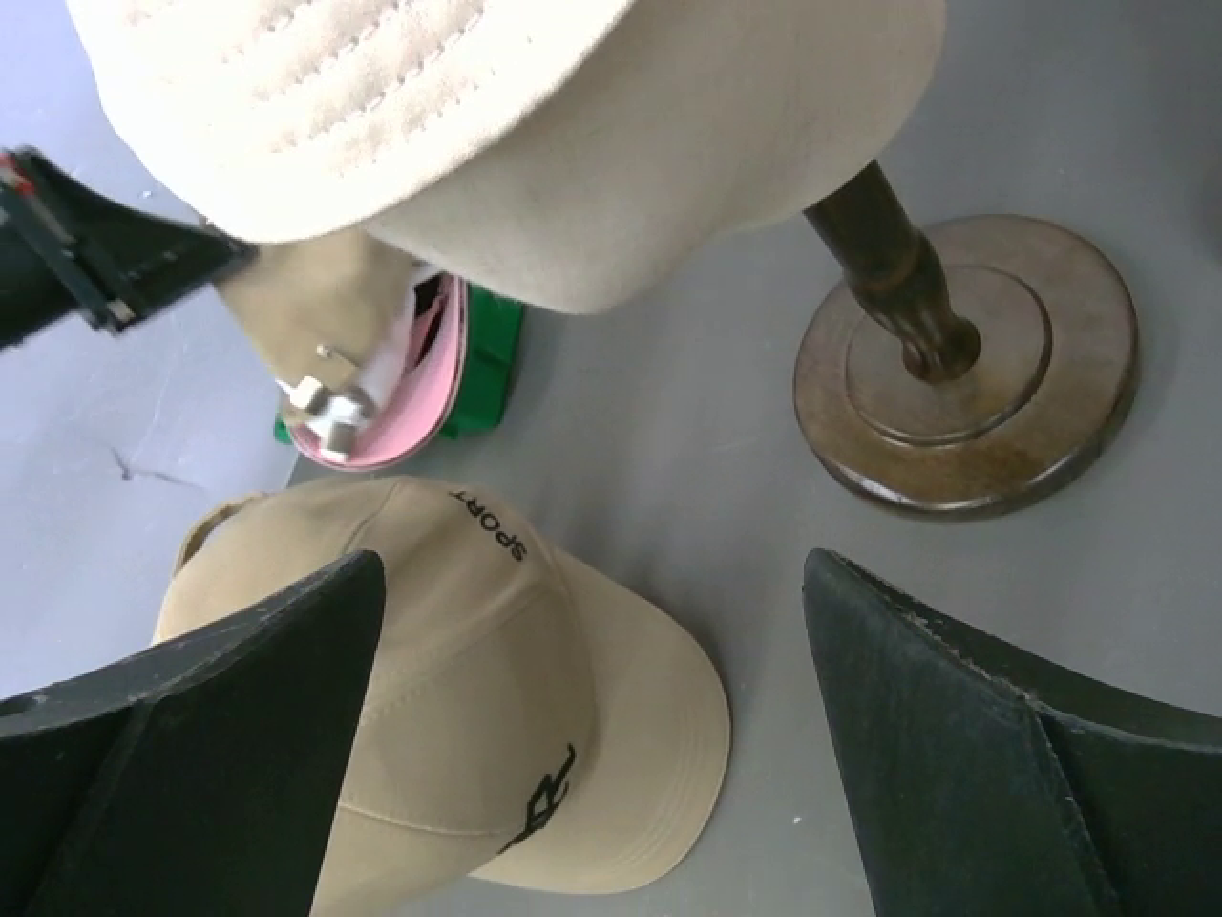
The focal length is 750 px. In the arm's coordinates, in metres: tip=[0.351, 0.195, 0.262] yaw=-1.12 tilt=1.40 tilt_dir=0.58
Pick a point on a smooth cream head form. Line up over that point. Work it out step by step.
Smooth cream head form: pixel (724, 134)
Spot straight below the gripper: (933, 722)
Gap right in the image ≈ 0.048 m (as if seen from straight overhead; perspective puts the point's pixel left of the landing spot)
Gap up in the image ≈ 0.067 m
Image right, in the arm's axes = (cos(yaw), sin(yaw)) = (cos(-1.12), sin(-1.12)) = (0.436, -0.900)
Image up, in the arm's axes = (-sin(yaw), cos(yaw)) = (0.900, 0.436)
Move = gap right × image right + gap up × image up = 0.048 × (0.436, -0.900) + 0.067 × (0.900, 0.436) = (0.081, -0.014) m
Goal = tip + move = (0.351, 0.195) + (0.081, -0.014) = (0.432, 0.181) m
Distance to move = √(0.081² + (-0.014)²) = 0.082 m
Lined up already (within 0.02 m)? 0.082 ≥ 0.02, so no
